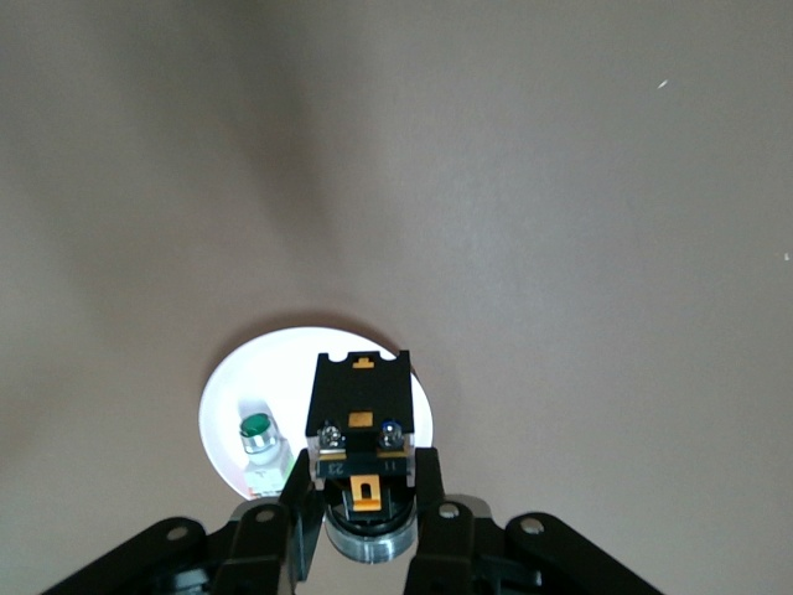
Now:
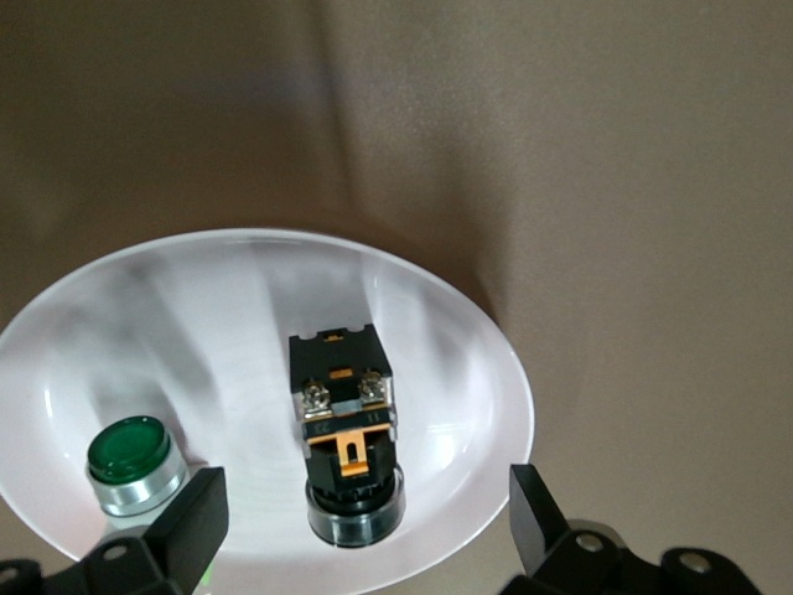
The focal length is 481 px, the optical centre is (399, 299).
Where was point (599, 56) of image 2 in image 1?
[407, 250]
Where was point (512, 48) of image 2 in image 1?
[374, 254]
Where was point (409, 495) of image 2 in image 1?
hidden
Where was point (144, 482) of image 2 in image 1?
[260, 436]
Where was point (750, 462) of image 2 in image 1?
[583, 424]
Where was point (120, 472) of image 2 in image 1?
[251, 432]
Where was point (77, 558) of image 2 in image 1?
[233, 486]
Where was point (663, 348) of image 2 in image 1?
[492, 360]
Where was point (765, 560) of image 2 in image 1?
[640, 499]
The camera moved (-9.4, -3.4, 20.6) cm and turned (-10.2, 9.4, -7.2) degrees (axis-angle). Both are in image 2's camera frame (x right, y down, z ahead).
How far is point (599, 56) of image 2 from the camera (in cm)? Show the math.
In image 1: (407, 250)
Lens distortion: small
With the camera's turn undone = (407, 250) rotated by (10.2, -9.4, 7.2) degrees = (338, 156)
Parallax in x = 338 - 599 = -261 px
Pixels from centre = 338 - 399 = -61 px
Depth = (focal length * move right - pixels from centre * move ahead) / parallax = (481 * (-9.4) - (-61) * 20.6) / (-261) = (-4521.4 - (-1256.6)) / (-261) = -3264.8 / (-261) = 12.5 cm
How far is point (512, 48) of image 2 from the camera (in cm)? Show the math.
In image 1: (374, 254)
Lens distortion: small
With the camera's turn undone = (374, 254) rotated by (10.2, -9.4, 7.2) degrees = (303, 155)
Parallax in x = 303 - 512 = -209 px
Pixels from centre = 303 - 399 = -96 px
Depth = (focal length * move right - pixels from centre * move ahead) / parallax = (481 * (-9.4) - (-96) * 20.6) / (-209) = (-4521.4 - (-1977.6)) / (-209) = -2543.8 / (-209) = 12.2 cm
